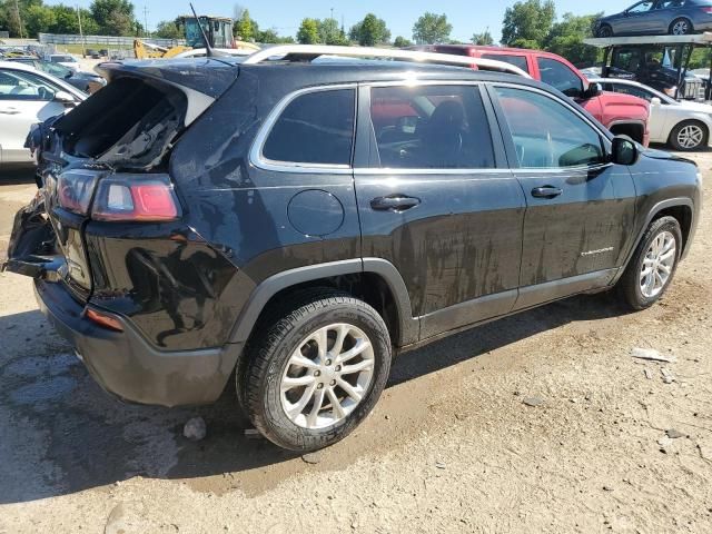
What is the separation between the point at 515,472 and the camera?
2.88m

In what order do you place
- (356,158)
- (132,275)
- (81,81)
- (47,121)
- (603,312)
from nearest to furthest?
(132,275) < (356,158) < (47,121) < (603,312) < (81,81)

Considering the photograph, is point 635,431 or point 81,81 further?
point 81,81

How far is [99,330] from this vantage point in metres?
2.52

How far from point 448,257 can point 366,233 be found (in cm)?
58

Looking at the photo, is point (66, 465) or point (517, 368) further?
point (517, 368)

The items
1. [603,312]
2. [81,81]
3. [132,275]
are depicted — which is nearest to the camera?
[132,275]

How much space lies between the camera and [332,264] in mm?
2783

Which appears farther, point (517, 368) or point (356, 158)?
point (517, 368)

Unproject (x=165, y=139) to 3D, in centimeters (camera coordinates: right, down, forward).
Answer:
(-79, -53, 258)

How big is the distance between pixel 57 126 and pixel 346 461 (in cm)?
236

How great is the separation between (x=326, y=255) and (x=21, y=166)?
26.1 ft

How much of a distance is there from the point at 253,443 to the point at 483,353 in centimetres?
171

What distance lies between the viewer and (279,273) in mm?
2648

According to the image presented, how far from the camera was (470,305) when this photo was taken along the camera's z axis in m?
3.44

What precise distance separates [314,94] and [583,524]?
7.18 feet

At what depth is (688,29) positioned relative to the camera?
1609 centimetres

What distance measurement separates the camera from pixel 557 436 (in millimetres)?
3158

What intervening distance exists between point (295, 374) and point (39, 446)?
4.31 ft

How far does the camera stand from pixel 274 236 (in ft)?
8.54

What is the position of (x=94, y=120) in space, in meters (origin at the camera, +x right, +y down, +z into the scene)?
(-1.34, -0.75, 3.17)

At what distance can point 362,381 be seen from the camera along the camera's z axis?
3090mm

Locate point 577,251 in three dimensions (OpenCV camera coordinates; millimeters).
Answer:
(1400, -95, 3918)
